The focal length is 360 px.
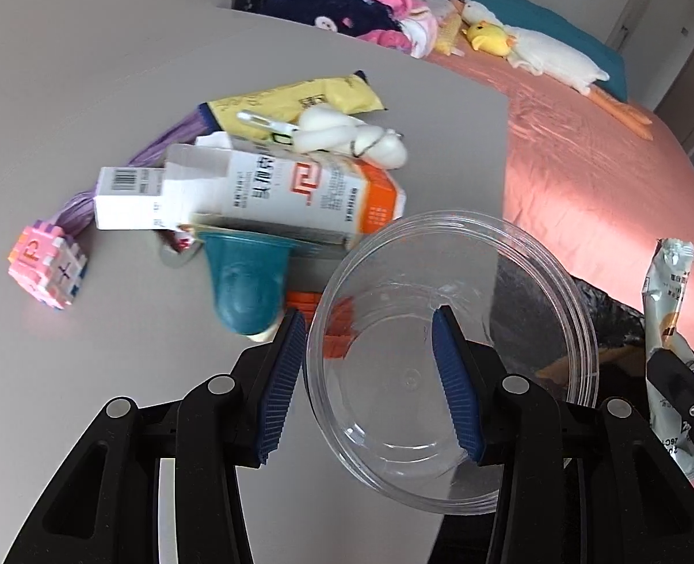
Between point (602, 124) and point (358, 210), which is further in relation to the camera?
point (602, 124)

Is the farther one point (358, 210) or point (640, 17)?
point (640, 17)

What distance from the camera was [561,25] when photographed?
1184 millimetres

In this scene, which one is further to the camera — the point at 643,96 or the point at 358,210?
the point at 643,96

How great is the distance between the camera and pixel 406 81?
1.173 ft

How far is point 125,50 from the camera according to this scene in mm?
315

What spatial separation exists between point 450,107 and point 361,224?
228 mm

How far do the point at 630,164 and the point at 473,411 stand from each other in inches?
54.19

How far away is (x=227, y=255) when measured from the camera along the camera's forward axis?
0.163 metres

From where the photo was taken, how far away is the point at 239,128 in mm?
202

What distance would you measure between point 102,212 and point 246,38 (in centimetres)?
33.8

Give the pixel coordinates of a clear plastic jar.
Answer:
[530, 332]

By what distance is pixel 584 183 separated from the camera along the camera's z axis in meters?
0.809

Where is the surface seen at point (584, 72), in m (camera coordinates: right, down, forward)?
(1.014, -0.873, 1.080)

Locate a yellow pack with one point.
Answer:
[300,102]

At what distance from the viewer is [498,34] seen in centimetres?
106.8

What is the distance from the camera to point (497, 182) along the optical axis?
296mm

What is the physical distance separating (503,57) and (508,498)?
1.555m

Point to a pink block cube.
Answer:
(50, 269)

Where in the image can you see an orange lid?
(335, 327)

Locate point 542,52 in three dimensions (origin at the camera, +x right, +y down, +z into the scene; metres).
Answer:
(0.812, -0.940, 1.098)

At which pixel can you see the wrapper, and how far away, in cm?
[668,286], 12.3 cm
